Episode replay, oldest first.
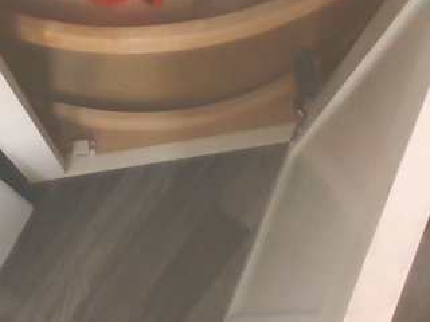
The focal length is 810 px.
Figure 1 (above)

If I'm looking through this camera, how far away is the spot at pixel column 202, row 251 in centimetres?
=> about 115.7 cm
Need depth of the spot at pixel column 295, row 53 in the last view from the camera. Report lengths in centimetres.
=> about 104.7 cm
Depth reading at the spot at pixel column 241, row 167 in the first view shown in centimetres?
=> about 118.1 cm
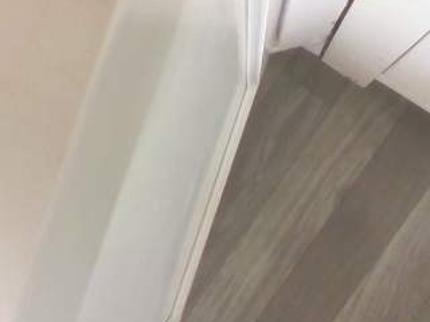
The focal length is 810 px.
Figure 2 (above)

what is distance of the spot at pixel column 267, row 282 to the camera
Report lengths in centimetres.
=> about 87.6 cm
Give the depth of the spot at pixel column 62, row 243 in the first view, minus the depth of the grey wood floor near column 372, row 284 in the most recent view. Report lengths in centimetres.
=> 27.9 cm
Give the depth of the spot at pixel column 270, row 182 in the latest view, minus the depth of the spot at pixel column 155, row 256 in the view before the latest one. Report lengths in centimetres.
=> -27.6 cm
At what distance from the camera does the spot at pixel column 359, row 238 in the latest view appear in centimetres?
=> about 87.1 cm
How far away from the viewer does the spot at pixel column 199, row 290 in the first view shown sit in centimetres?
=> about 114.6 cm
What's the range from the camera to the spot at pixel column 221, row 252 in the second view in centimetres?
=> about 87.9 cm
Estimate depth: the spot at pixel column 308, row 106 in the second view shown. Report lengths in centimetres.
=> about 87.4 cm
